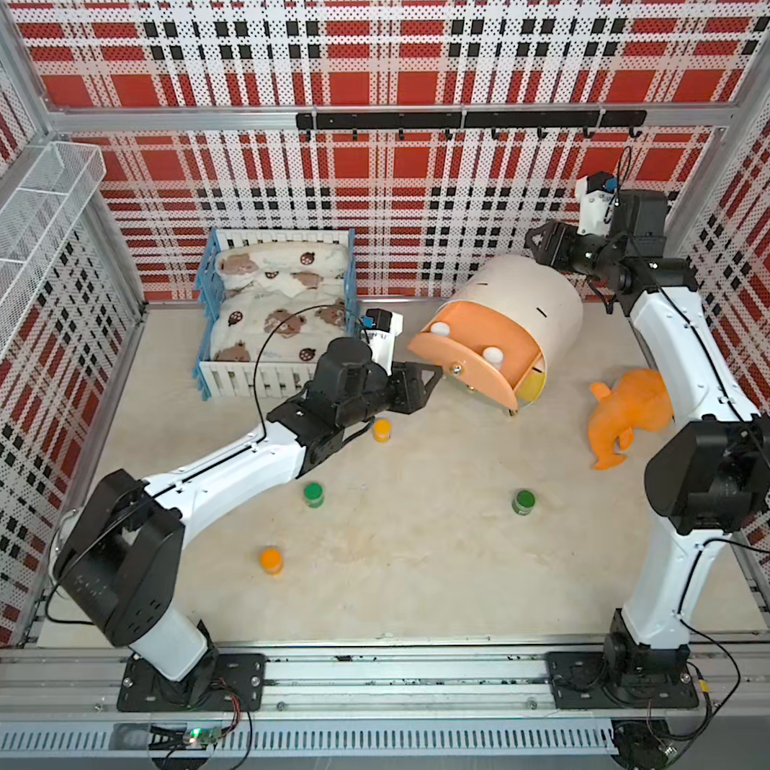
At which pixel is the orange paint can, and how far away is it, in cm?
(270, 560), 83.4 cm
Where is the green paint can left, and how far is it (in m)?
(313, 494), 0.901 m
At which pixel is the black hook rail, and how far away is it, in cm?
(446, 120), 89.8 cm
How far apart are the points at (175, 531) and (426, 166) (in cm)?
82.0
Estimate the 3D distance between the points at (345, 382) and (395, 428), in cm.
40.7
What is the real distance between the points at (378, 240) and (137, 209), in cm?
51.5
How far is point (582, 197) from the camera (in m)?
0.780
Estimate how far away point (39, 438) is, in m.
0.911
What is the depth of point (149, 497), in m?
0.471
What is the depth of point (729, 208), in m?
0.969
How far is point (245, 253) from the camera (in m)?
1.071
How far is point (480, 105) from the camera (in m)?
0.919
